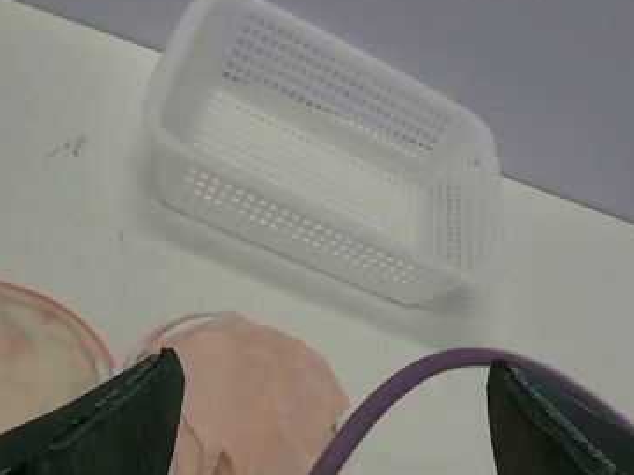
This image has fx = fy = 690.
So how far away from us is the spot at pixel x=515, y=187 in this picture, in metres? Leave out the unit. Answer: 0.937
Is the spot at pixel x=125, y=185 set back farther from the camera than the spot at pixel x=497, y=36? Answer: No.
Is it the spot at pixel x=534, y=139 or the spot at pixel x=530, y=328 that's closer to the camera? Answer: spot at pixel x=530, y=328
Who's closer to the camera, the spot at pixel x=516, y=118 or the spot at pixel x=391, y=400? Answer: spot at pixel x=391, y=400
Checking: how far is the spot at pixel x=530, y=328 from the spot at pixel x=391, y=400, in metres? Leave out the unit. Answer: 0.252
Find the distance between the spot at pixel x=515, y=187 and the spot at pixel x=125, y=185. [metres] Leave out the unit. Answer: 0.534
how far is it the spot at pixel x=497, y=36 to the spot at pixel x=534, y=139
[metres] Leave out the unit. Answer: 0.176
